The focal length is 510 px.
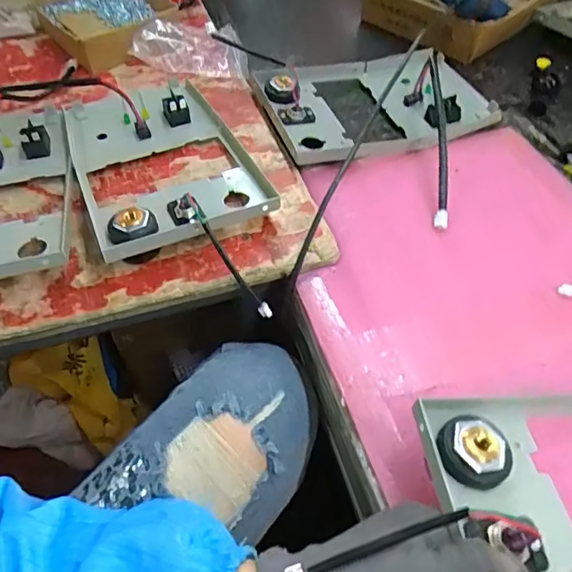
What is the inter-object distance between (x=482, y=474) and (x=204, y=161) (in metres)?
0.352

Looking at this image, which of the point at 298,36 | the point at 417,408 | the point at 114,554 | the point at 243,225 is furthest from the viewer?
the point at 298,36

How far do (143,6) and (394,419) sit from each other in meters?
0.592

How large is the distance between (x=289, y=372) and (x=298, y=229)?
11.9 centimetres

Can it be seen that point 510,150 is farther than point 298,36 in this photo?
No

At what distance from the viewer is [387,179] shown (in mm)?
474

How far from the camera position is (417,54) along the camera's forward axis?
584 mm

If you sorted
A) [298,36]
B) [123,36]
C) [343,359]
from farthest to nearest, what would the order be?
[298,36], [123,36], [343,359]

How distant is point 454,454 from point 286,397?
0.139 meters

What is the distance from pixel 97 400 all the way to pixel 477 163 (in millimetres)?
557

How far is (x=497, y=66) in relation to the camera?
0.612 m

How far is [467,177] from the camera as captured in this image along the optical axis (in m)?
0.489

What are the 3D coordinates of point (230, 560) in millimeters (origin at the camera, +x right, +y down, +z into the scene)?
(-28, 136, 261)

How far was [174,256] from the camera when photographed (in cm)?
41.2

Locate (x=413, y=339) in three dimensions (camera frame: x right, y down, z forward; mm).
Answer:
(92, 39, 380)

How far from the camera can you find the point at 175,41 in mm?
549

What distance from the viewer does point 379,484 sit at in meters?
0.328

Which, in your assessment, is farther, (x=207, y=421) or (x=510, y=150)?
(x=510, y=150)

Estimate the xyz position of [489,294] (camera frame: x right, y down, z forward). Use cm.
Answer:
(15.8, 0.6, 40.7)

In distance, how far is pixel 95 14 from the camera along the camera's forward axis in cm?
63.9

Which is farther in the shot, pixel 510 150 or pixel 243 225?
pixel 510 150

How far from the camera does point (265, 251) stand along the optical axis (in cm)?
41.4

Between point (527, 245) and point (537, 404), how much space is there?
6.44 inches
